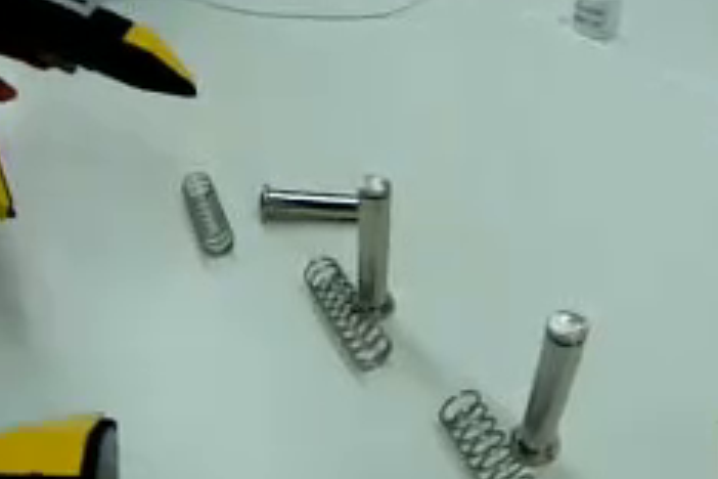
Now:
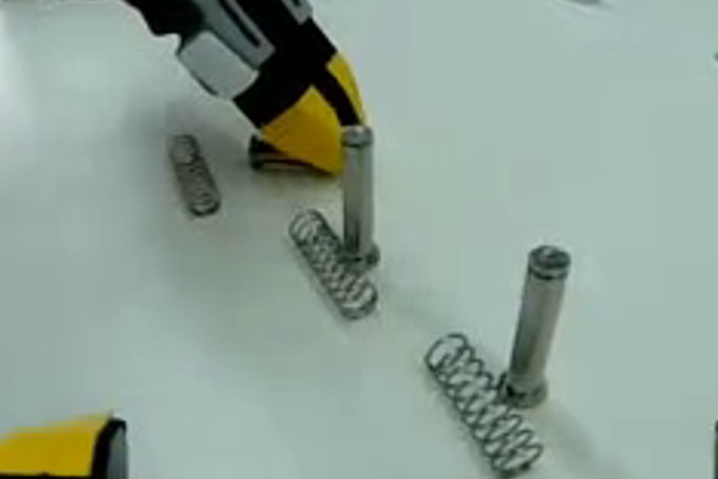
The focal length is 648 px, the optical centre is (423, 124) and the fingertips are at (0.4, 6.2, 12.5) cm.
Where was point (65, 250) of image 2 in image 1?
[77, 283]
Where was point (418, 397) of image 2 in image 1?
[431, 452]
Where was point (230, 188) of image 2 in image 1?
[244, 227]
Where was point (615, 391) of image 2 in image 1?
[625, 448]
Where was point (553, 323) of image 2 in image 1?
[569, 387]
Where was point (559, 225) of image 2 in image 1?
[574, 275]
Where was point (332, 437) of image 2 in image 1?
out of view
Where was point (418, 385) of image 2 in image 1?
[431, 440]
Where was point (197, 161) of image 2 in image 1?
[211, 198]
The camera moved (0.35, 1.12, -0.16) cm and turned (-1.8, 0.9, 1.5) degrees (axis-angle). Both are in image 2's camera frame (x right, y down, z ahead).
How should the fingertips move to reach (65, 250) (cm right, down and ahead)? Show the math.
Same point in image 1: (77, 283)
Lens distortion: too large to triangulate
Estimated depth ≈ 24.2 cm
Right of the camera ≈ -15.2 cm
Down from the camera ≈ 5.4 cm
Offset = (right, down, depth) − fingertips = (-15.2, 5.4, 24.2) − (0.4, 6.2, 12.5) = (-15.6, -0.8, 11.7) cm
Between the fingers? no
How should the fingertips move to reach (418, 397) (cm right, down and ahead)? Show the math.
Same point in image 1: (431, 452)
Lens distortion: too large to triangulate
Estimated depth ≈ 19.3 cm
Right of the camera ≈ -0.1 cm
Down from the camera ≈ 8.7 cm
Offset = (right, down, depth) − fingertips = (-0.1, 8.7, 19.3) − (0.4, 6.2, 12.5) = (-0.5, 2.5, 6.8) cm
Between the fingers? no
